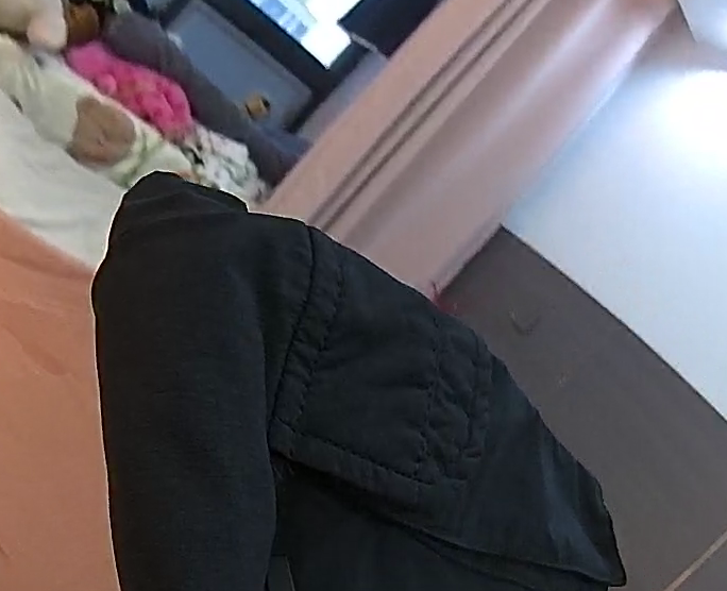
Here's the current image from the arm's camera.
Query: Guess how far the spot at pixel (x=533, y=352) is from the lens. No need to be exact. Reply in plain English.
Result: About 2.0m.
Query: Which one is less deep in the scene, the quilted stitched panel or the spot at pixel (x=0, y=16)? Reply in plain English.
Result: The quilted stitched panel.
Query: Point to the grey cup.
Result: I don't see any grey cup in this image.
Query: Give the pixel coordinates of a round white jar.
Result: I don't see any round white jar in this image.
